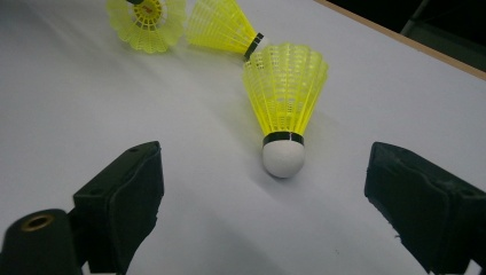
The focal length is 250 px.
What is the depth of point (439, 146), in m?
0.21
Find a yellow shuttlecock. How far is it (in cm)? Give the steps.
Pixel: (146, 20)
Endpoints: (112, 26), (182, 26)
Size in the image = 182 − 112 = 70 px
Physical size ≈ 5.9 cm
Distance from the camera = focal length × physical size / size in the image = 250 × 5.9 / 70 = 21.1 cm
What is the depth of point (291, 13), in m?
0.36
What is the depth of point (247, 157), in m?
0.17
